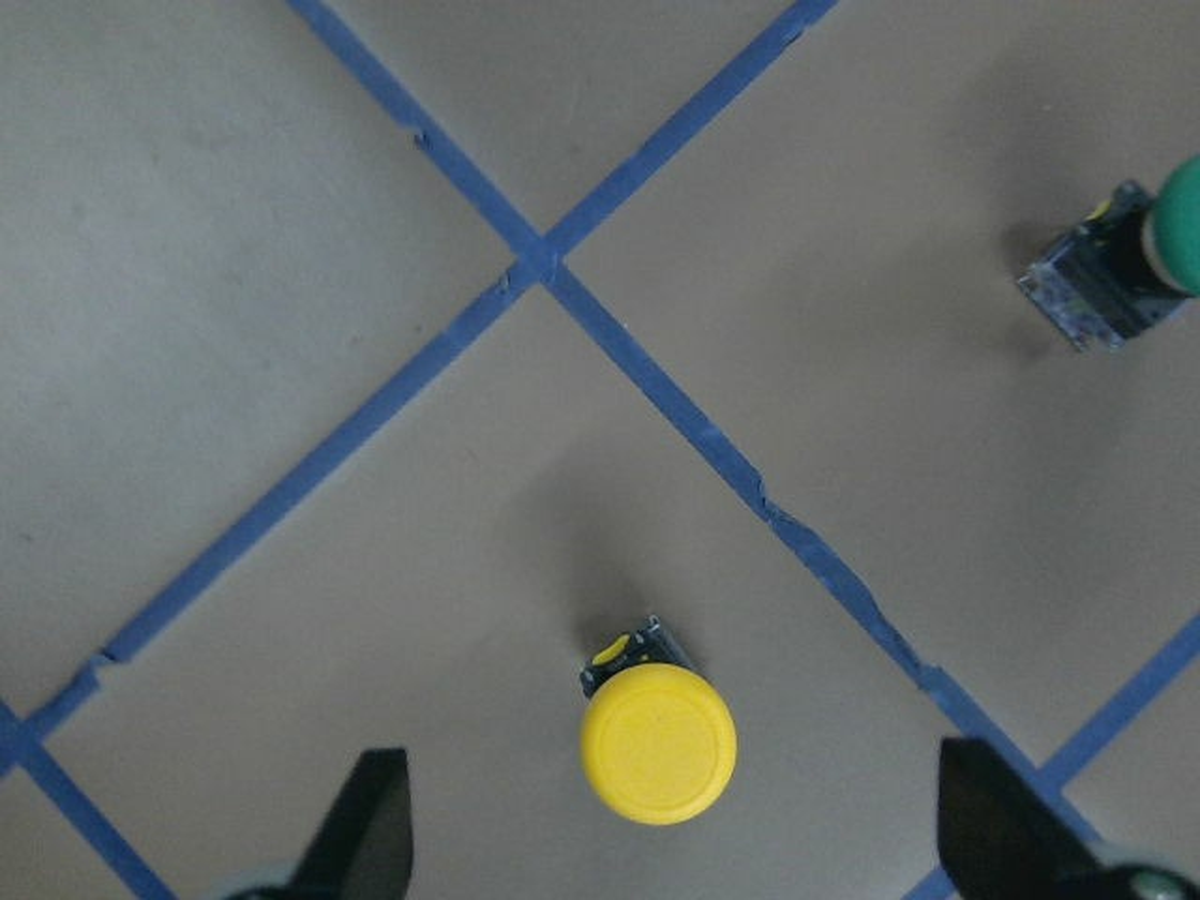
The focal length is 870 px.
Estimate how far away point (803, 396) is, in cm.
29.2
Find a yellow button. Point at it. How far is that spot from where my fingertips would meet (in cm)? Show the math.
Where the fingertips would meet: pixel (668, 764), depth ≈ 16.0 cm
Yellow button: pixel (657, 747), depth ≈ 23.8 cm
Ahead = object depth − fingertip depth = 23.8 − 16.0 = 7.8 cm
Right of the fingertips ≈ 0.3 cm
Down from the fingertips ≈ 2.3 cm
Straight-line distance = √(ahead² + right² + down²) = √(7.8² + 0.3² + 2.3²) = 8.1 cm
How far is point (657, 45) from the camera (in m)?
0.297
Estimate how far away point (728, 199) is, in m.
0.295
